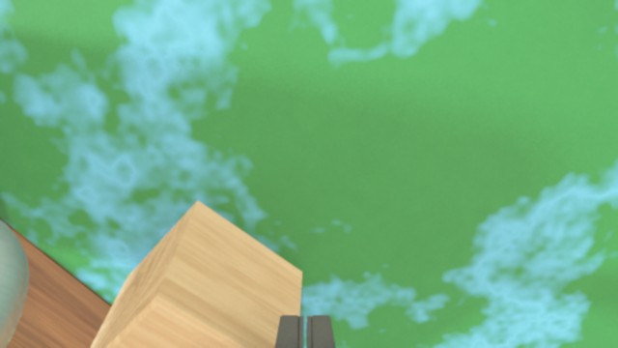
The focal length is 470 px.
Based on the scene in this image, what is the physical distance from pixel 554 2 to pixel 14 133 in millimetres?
145

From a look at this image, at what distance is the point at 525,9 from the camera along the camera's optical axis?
0.11 m

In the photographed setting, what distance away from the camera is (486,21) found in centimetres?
11.2

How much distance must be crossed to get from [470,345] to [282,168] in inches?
3.86

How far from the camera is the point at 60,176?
0.14m

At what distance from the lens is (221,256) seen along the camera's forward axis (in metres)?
0.13

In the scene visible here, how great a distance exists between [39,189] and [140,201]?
1.20 inches

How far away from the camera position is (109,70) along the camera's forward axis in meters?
0.12

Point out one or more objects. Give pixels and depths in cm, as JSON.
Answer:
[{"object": "block", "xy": [203, 291], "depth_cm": 11.6}]

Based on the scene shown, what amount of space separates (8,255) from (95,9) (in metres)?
0.06

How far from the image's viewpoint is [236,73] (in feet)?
0.39

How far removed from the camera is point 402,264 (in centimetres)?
15.1

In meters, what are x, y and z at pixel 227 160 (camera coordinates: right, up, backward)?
(-0.023, 0.004, -0.133)

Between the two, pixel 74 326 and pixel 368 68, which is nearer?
pixel 368 68

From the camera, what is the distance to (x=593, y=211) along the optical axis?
13.8cm

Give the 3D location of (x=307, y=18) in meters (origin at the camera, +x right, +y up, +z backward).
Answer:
(0.000, 0.037, -0.113)

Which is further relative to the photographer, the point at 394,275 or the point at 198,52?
the point at 394,275
